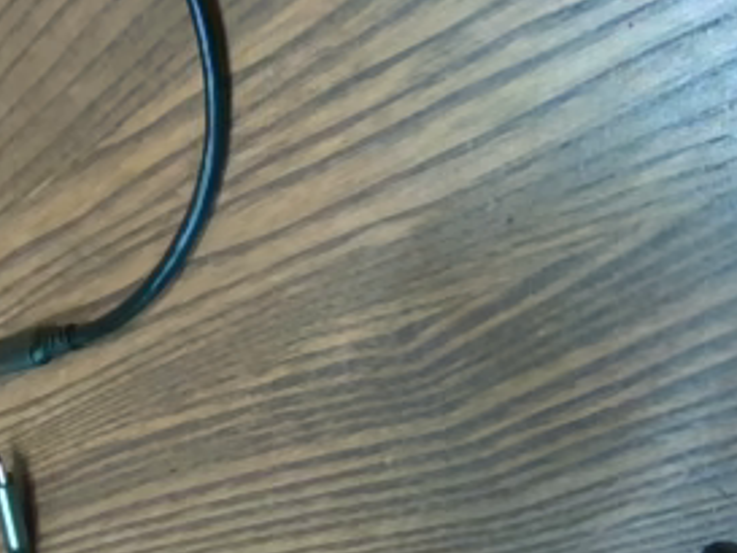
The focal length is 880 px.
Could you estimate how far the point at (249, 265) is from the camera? About 20.5 centimetres.
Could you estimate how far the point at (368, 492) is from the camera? About 20.1 centimetres.
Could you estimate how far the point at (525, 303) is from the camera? About 17.5 centimetres.
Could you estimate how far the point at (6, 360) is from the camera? About 25.2 centimetres.
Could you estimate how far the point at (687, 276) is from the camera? About 16.0 centimetres.
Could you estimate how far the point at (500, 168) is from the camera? About 17.3 centimetres.
